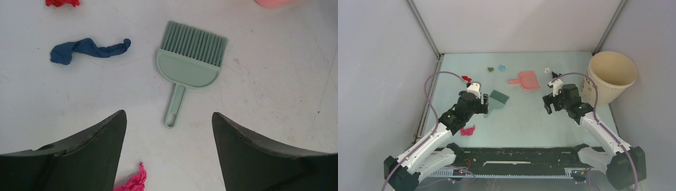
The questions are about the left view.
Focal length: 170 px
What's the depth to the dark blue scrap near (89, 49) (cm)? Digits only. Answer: 30
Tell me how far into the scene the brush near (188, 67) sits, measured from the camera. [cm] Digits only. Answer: 32
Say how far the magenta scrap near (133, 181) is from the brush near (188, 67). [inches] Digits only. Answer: 9
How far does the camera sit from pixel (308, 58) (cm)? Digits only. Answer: 33
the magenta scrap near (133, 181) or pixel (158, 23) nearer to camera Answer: magenta scrap near (133, 181)
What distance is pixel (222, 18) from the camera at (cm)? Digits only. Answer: 33
